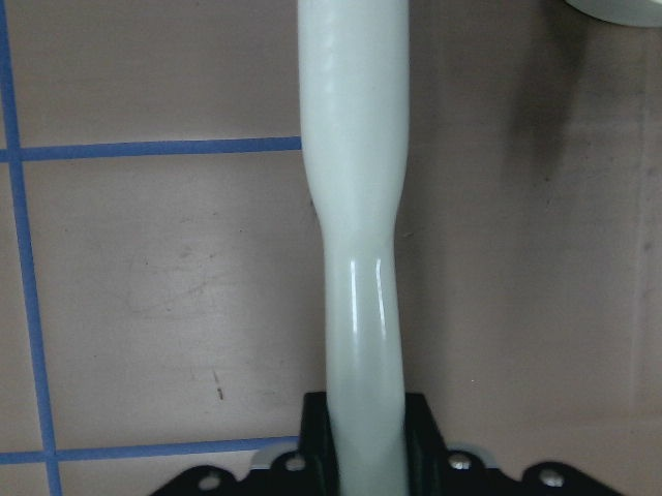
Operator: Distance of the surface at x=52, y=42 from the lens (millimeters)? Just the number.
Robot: 345
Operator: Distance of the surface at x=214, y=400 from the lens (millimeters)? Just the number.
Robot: 386
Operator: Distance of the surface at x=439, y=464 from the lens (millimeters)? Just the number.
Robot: 115
